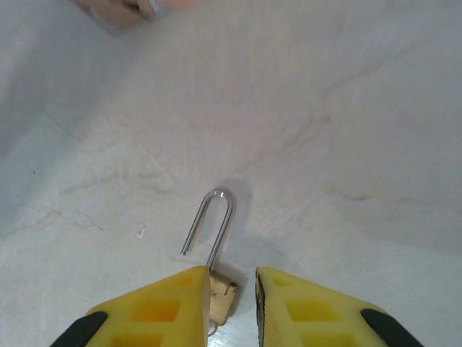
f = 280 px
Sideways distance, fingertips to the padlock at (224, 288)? Left: 4 mm
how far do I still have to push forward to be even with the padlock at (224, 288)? 63 mm
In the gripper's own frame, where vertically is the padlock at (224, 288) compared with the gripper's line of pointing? Down: 73 mm
